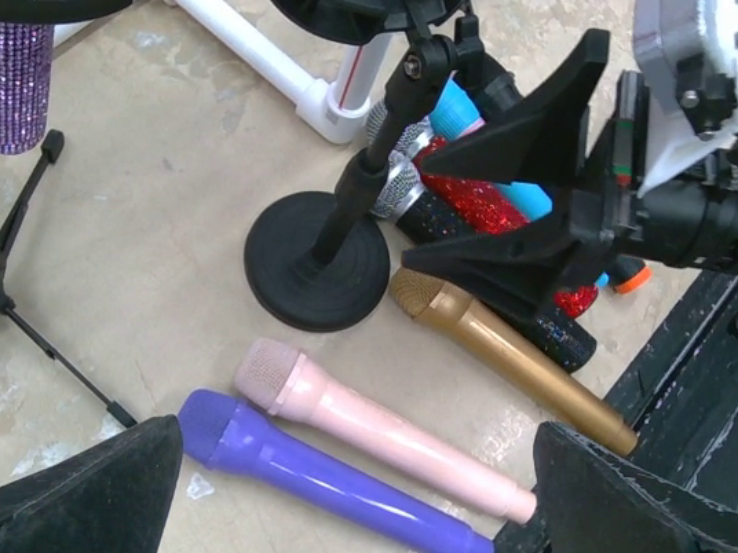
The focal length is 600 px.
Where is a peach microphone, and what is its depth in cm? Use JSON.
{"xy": [282, 381], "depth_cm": 37.9}
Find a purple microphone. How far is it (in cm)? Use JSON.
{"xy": [238, 446], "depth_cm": 36.3}
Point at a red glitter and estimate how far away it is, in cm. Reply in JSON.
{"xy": [474, 198], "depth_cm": 47.0}
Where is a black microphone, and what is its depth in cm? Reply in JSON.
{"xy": [409, 205], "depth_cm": 44.7}
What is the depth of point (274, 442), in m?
0.376
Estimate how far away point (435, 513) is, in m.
0.407
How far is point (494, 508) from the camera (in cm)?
42.7
